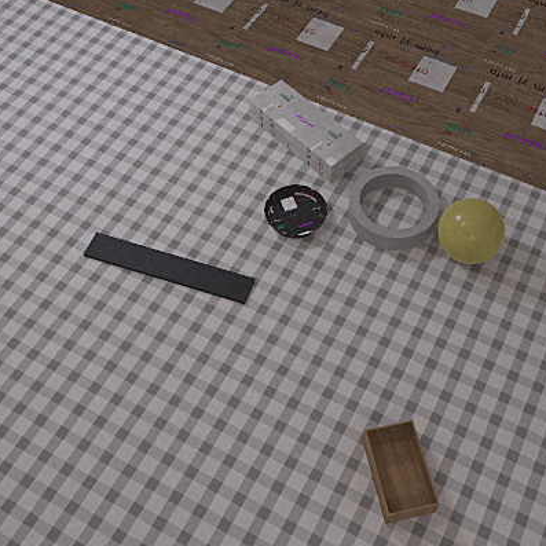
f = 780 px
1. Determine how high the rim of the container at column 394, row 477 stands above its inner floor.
22 mm.
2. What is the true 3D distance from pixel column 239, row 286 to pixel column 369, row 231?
148 mm.
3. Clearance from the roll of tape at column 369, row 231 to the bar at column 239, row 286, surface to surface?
124 mm.
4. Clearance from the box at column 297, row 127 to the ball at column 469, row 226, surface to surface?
129 mm.
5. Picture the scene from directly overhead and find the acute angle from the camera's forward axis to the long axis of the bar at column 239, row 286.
68°.
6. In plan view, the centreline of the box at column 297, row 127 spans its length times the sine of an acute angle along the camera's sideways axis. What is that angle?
40°.
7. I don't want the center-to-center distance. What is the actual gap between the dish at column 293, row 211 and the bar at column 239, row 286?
59 mm.
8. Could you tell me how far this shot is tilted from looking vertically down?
32°.
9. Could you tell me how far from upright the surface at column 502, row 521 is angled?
90°.
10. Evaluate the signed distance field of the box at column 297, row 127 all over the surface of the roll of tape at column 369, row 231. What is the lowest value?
28 mm.
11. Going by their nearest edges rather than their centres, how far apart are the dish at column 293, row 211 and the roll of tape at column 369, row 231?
24 mm.
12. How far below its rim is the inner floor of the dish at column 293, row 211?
11 mm.
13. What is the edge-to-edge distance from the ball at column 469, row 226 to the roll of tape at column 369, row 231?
8 mm.
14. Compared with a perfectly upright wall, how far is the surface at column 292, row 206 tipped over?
90°.
